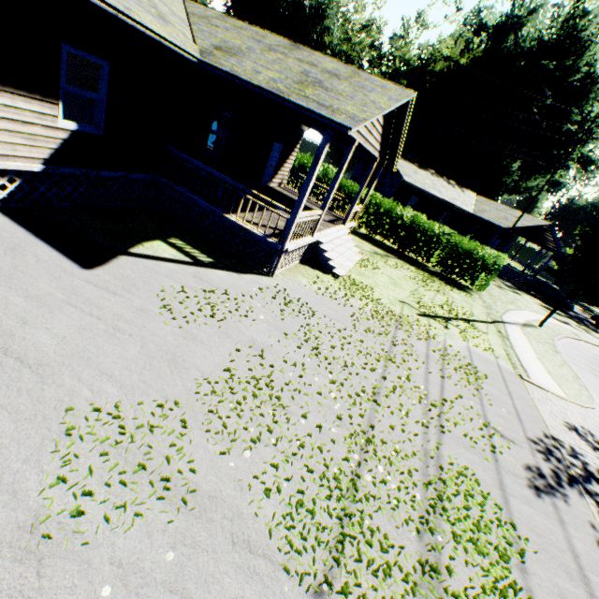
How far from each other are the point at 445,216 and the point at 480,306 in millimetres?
22943

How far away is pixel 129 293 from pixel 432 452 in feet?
21.8

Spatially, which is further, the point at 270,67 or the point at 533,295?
the point at 533,295

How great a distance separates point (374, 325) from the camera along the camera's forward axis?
9195 millimetres

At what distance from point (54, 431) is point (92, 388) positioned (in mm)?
679

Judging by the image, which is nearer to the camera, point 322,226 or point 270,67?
point 270,67

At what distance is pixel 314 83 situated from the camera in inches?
329

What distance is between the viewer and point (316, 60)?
1047 centimetres

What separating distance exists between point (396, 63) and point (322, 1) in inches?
947

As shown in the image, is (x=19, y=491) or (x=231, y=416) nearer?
(x=19, y=491)

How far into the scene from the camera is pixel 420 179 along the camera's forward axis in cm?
3100

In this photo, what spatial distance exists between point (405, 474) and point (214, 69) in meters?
9.77

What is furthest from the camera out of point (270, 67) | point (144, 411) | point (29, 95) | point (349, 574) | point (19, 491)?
point (270, 67)

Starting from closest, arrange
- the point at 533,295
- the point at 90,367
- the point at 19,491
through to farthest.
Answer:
the point at 19,491 < the point at 90,367 < the point at 533,295

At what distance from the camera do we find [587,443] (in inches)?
329

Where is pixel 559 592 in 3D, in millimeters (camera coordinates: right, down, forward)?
(3726, 4210, 4297)

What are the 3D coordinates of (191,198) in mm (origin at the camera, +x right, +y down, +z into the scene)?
(-3358, -3126, 9305)

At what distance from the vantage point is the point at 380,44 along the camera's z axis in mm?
33750

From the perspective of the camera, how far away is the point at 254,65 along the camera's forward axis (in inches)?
320

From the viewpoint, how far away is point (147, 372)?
4633mm

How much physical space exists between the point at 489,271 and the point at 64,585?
22.2 metres

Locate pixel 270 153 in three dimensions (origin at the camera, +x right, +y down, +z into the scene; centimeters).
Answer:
(-149, -736, 1515)

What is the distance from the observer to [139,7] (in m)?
6.58
